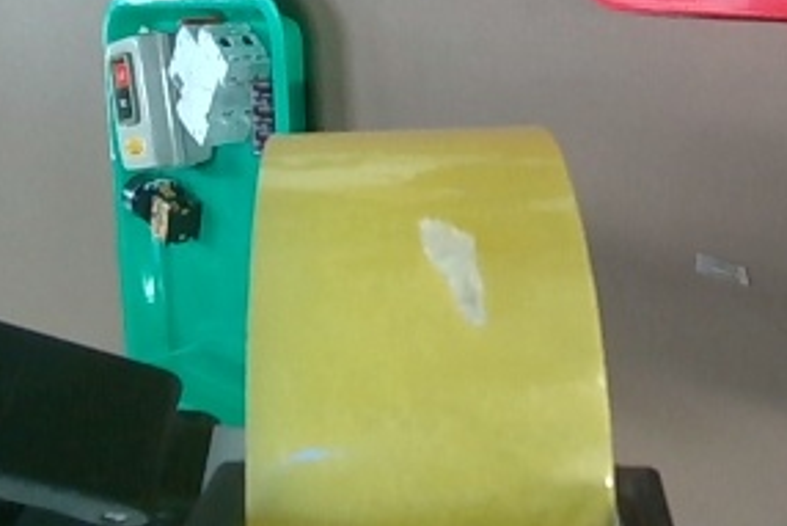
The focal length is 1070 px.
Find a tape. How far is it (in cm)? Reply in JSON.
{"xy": [427, 353], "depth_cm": 14.3}
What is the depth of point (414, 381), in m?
0.141
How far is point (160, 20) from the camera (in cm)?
78.5
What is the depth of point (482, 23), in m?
0.579
